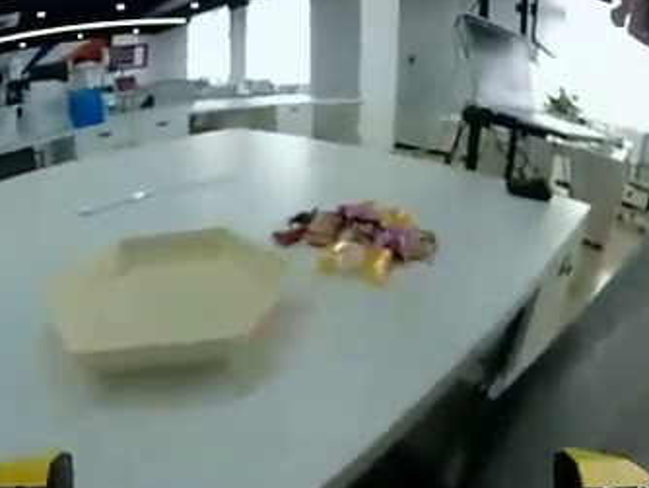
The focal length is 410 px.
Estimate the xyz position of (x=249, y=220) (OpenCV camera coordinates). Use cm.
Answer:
(-9.8, -3.1, 53.4)

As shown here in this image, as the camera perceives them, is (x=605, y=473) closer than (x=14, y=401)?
Yes

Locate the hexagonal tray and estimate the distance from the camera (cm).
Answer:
[160,296], 33.8 cm

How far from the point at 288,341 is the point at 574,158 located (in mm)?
2498

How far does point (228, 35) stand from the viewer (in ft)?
18.43

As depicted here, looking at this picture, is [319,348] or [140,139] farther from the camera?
[140,139]

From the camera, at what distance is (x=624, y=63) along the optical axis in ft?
10.01

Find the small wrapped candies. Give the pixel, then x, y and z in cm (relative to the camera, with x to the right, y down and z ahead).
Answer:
(358, 240), at (3.7, -0.4, 44.9)

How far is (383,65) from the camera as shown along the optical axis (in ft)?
14.47

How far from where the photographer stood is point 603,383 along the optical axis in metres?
0.22

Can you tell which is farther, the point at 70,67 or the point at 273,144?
the point at 70,67

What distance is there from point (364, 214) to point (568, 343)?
11.55 inches

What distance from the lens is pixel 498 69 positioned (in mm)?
941

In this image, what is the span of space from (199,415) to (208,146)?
0.99m

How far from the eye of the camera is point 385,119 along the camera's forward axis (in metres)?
4.69

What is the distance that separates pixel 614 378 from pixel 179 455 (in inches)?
10.84

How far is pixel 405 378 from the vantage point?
0.853 feet

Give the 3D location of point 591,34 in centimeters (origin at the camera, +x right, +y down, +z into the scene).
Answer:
(278.4, -226.1, 320.7)

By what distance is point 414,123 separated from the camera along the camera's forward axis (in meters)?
5.03
